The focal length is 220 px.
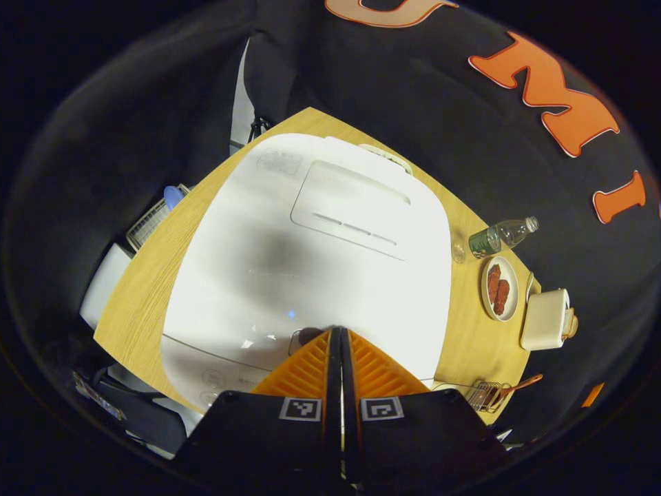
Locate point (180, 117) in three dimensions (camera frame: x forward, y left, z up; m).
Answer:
(0.507, 0.534, 0.527)

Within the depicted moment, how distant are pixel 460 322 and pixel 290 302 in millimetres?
422

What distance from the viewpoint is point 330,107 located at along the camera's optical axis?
0.60 m

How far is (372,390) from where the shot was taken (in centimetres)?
7.4

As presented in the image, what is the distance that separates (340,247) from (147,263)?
33.3 centimetres

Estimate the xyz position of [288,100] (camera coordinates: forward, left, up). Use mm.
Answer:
(686, 169, 668)

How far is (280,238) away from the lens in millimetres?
157

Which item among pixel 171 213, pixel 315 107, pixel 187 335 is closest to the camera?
pixel 187 335

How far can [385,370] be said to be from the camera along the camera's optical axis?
0.09 m

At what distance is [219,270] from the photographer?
131 millimetres

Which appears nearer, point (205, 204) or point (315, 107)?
point (205, 204)

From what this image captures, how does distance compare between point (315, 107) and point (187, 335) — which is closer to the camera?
point (187, 335)

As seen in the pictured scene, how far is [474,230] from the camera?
0.53 meters

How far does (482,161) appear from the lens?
0.45 m

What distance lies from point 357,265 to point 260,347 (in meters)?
0.10

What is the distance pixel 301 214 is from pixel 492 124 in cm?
53.9

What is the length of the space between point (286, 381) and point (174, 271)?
31.4 centimetres

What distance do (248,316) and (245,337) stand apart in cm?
1.5

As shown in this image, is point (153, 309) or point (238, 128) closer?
point (153, 309)

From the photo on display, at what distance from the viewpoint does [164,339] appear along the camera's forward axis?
97mm

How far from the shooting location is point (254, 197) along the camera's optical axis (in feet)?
0.53

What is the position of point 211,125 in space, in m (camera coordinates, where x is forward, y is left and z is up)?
(0.725, 0.528, 0.613)

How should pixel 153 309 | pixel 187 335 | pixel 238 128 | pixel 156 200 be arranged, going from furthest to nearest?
pixel 238 128 → pixel 156 200 → pixel 153 309 → pixel 187 335
